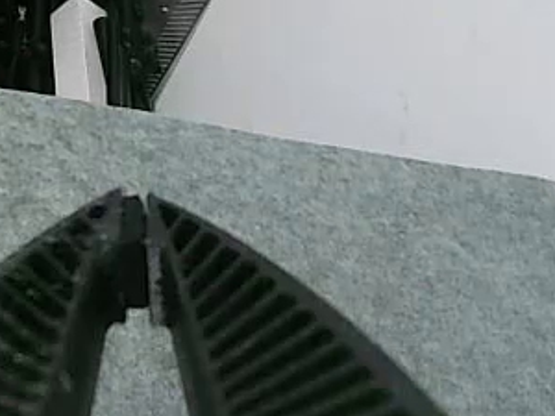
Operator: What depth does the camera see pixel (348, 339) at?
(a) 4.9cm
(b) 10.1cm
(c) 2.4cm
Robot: (b)
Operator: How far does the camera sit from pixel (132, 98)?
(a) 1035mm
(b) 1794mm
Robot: (a)
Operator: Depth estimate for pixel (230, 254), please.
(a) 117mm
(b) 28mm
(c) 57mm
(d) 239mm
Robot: (a)
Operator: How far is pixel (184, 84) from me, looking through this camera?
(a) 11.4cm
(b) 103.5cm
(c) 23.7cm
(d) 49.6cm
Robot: (b)
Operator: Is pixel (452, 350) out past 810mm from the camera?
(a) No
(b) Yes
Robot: (a)
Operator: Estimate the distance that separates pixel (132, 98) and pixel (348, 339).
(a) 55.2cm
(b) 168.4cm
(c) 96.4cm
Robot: (c)
